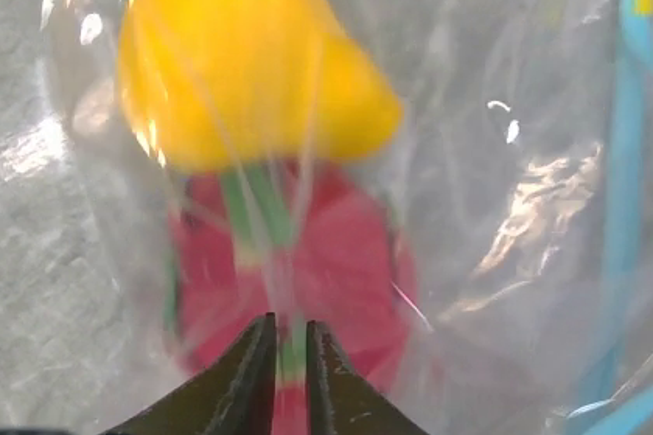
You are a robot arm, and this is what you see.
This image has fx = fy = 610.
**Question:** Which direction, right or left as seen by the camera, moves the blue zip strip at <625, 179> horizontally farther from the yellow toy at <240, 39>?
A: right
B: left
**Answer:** A

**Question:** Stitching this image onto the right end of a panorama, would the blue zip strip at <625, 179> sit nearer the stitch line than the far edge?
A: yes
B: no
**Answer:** B

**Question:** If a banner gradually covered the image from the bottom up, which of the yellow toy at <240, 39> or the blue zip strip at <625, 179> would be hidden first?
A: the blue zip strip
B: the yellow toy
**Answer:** A

